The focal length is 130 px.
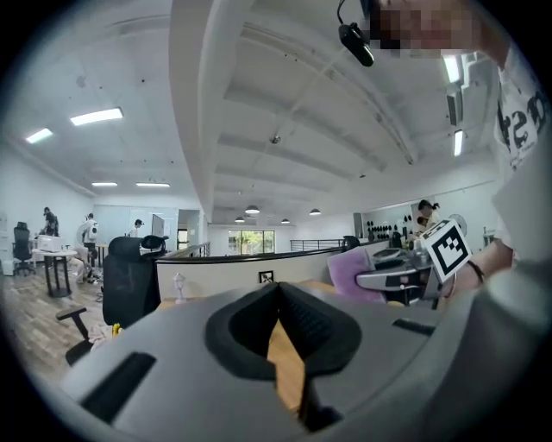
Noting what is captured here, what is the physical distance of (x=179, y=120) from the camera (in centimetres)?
81.0

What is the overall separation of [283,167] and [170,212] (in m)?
4.386

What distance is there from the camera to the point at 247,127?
2.580 m

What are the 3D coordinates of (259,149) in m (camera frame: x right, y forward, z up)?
(-0.476, 3.340, 1.934)

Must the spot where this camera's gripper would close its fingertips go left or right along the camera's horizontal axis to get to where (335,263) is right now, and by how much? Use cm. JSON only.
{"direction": "right", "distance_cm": 11.3}

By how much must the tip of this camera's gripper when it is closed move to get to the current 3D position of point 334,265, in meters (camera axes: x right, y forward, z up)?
(0.110, 0.134, -0.041)

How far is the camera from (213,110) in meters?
1.894

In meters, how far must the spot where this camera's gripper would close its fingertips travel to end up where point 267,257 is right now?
0.945

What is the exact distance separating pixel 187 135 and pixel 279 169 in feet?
11.584

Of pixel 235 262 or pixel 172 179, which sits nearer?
pixel 235 262

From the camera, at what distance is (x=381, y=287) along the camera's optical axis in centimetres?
16.5

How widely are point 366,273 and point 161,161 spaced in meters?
5.022

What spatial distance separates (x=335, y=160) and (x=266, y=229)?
4.375 metres

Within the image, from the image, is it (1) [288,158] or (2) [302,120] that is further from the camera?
(1) [288,158]

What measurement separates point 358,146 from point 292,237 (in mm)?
4801

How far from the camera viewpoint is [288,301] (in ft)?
0.289

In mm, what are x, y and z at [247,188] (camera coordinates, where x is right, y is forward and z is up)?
(-1229, 5307, 1291)

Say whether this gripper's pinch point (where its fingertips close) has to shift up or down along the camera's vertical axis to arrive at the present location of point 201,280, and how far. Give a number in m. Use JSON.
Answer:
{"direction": "down", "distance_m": 0.364}

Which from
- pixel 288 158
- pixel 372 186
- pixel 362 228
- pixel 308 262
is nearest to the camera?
pixel 308 262

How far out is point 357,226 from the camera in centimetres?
553.5

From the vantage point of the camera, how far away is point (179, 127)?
884 millimetres

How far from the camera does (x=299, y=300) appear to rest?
3.00 inches

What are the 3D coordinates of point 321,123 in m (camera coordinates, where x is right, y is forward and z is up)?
(1.009, 2.445, 2.145)

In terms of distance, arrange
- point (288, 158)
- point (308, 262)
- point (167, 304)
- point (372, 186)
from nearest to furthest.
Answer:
point (167, 304), point (308, 262), point (288, 158), point (372, 186)

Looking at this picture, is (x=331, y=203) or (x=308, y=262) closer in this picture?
(x=308, y=262)

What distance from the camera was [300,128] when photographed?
8.544 ft

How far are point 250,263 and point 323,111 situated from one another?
3020 mm
